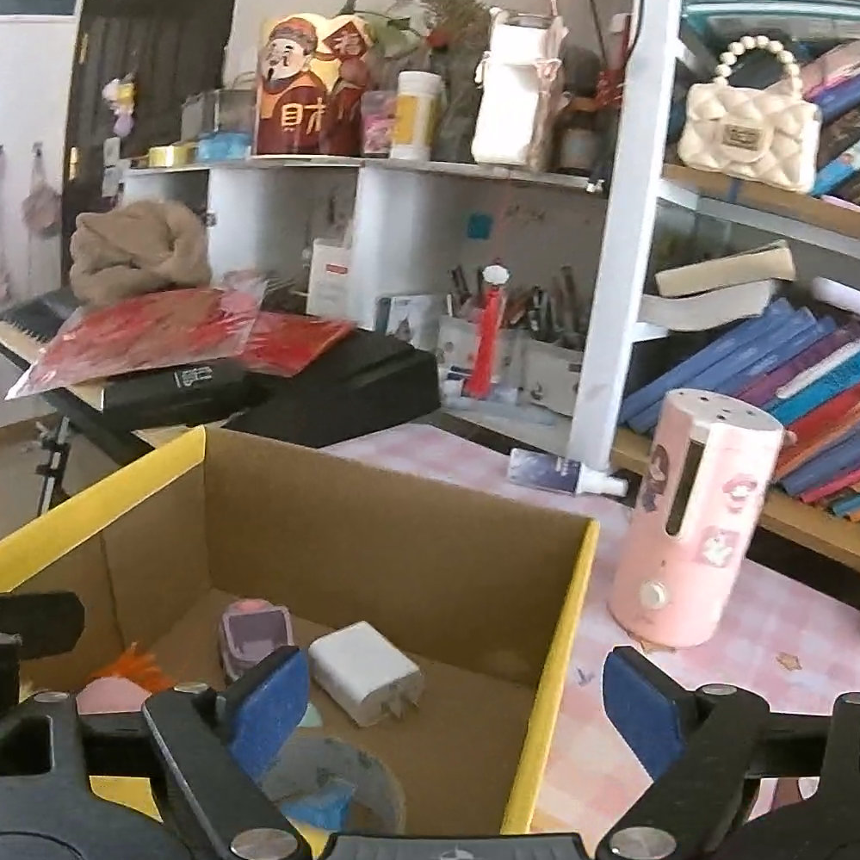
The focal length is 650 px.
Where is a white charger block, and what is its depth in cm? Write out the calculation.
Pixel: (357, 665)
Edge pixels: (328, 634), (402, 711)
Size in the image = sqrt((402 - 328)**2 + (711 - 634)**2) = 107 px
Physical size ~ 5.8 cm
Distance = focal length * physical size / size in the image = 650 * 5.8 / 107 = 35.2 cm
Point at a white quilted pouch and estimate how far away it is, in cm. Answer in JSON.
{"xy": [740, 133], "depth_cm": 44.3}
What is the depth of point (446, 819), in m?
0.28
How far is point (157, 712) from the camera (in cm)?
8.0
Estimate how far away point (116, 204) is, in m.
1.71
